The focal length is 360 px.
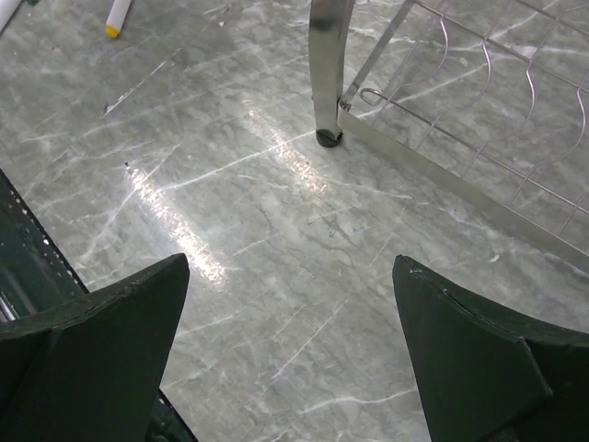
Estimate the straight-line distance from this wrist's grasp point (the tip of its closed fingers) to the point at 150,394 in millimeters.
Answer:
67

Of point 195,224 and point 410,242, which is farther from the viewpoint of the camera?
point 195,224

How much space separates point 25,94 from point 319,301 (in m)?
0.356

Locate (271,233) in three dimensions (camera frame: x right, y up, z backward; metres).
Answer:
(-0.025, -0.012, -0.313)

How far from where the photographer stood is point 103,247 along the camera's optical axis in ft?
1.069

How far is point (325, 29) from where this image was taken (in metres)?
0.182

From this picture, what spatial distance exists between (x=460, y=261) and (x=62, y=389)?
28.4cm

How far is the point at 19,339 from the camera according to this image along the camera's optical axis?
6.5cm

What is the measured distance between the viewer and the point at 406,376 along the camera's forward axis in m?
0.285

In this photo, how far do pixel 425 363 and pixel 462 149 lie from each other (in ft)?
0.798

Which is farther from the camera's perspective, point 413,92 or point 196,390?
point 413,92

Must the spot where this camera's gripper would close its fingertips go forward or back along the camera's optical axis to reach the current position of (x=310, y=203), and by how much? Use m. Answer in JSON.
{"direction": "forward", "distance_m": 0.164}

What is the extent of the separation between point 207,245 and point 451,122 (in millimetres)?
238

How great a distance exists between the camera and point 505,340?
6.7cm

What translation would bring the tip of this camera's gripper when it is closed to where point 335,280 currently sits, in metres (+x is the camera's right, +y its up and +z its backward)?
(0.034, -0.033, -0.152)

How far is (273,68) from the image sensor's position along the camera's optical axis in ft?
1.107

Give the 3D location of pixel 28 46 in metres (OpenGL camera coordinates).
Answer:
(-0.281, 0.177, -0.368)

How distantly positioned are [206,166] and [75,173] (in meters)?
0.130

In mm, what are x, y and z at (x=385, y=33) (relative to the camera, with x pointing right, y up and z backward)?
(77, 171, -332)

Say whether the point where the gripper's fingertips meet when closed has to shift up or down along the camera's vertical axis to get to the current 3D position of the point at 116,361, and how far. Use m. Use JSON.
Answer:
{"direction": "down", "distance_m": 0.019}

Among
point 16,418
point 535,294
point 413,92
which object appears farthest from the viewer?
point 413,92

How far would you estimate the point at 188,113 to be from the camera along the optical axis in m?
0.339

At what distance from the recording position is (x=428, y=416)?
11.1cm

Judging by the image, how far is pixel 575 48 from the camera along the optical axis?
1.026 ft

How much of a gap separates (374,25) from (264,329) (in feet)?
0.955

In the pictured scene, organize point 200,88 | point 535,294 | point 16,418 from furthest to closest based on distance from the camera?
point 200,88, point 535,294, point 16,418
